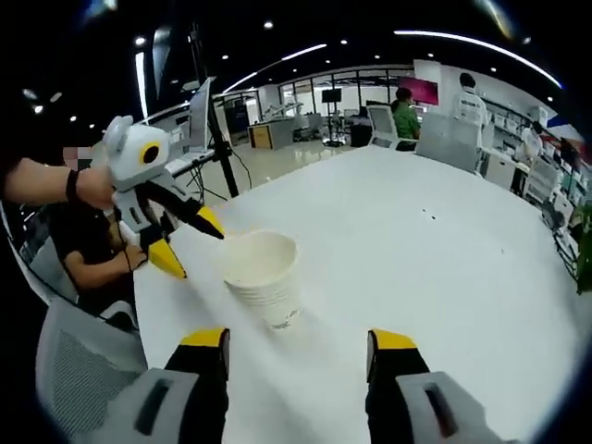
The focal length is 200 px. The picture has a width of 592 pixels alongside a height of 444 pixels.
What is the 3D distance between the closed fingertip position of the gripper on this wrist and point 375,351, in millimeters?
57

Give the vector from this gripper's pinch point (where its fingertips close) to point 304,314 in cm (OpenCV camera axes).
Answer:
(-0.1, 4.7, 11.8)

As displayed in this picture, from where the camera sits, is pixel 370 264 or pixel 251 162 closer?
pixel 370 264

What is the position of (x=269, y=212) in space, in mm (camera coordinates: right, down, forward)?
(-69, -63, 480)

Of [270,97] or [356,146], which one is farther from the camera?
[270,97]

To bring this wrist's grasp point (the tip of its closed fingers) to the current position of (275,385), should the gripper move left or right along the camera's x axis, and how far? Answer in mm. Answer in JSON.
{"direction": "left", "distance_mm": 36}

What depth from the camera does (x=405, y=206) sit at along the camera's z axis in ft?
1.394

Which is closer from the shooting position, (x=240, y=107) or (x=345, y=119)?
(x=345, y=119)

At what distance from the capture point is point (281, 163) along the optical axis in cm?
338.7

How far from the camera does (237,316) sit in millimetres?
252

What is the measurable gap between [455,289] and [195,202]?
0.409 meters

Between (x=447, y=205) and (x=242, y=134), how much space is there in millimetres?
6088

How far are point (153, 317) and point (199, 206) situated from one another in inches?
8.66

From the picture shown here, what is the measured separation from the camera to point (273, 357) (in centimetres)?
20.0

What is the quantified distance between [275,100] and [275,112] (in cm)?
120.9

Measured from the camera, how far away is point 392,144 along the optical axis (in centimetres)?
159.0

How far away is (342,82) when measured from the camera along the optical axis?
154.24 inches

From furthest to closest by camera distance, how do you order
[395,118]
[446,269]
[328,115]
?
[328,115] → [395,118] → [446,269]

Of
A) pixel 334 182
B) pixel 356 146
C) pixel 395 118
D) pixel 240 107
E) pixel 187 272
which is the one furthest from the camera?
pixel 240 107

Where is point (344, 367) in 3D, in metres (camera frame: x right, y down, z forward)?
(0.053, 0.146, 0.179)

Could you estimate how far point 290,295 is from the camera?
0.581ft

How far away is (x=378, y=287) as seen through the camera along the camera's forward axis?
26.1cm

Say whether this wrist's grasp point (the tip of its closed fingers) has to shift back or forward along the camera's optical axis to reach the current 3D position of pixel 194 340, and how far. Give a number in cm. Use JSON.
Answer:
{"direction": "back", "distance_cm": 4.7}

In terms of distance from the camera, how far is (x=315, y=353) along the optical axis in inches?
7.82

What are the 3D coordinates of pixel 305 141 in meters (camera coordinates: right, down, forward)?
(0.236, -2.635, 4.835)

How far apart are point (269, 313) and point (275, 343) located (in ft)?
0.226

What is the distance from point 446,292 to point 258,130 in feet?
16.812
